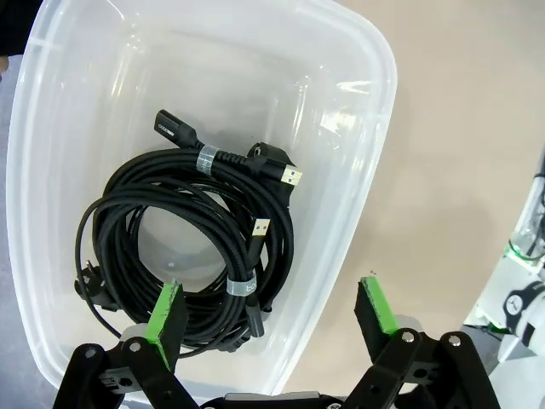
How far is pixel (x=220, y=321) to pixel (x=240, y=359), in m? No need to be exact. It's about 0.15 m.
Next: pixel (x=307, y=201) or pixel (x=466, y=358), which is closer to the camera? Pixel (x=466, y=358).
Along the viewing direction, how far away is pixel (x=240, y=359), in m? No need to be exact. Approximately 0.35 m.
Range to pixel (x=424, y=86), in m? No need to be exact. Pixel (x=424, y=86) sits about 0.27 m away.
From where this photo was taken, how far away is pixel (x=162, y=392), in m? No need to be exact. It's about 0.07 m away.
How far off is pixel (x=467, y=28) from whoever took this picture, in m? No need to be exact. 0.25 m, roughly.
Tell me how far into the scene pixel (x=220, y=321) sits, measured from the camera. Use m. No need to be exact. Approximately 0.23 m.
